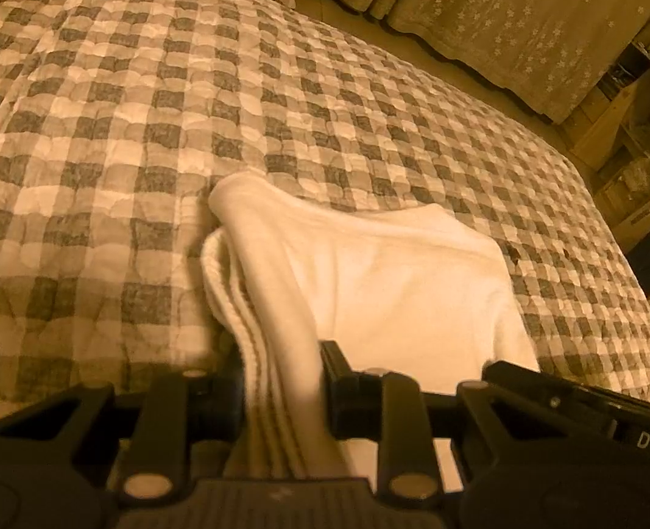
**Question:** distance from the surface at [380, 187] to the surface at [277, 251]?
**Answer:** 138 millimetres.

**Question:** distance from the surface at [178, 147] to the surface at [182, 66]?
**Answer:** 76 millimetres.

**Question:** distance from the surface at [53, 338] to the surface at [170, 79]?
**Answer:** 167 millimetres.

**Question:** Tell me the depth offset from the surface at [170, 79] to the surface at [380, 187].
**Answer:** 43 millimetres.

